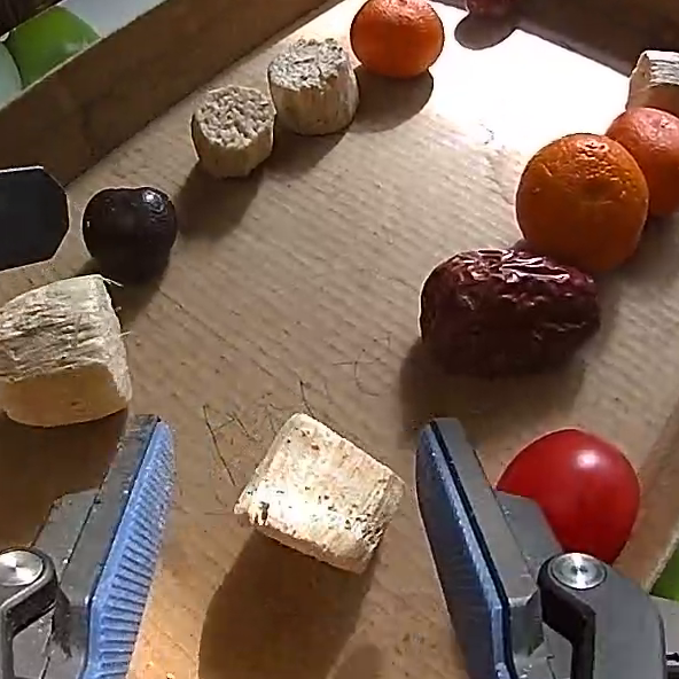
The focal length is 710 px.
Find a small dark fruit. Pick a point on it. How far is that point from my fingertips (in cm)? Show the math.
Where the fingertips would meet: at (295, 444), depth ≈ 12.9 cm
Small dark fruit: at (131, 227), depth ≈ 18.7 cm
Ahead = object depth - fingertip depth = 18.7 - 12.9 = 5.8 cm
Right of the fingertips ≈ -4.4 cm
Down from the fingertips ≈ -4.3 cm
Distance = sqrt(ahead^2 + right^2 + down^2) = sqrt(5.8^2 + (-4.4)^2 + (-4.3)^2) = 8.5 cm
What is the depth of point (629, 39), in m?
0.25
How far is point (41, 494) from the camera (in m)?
0.16
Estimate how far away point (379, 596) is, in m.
0.14
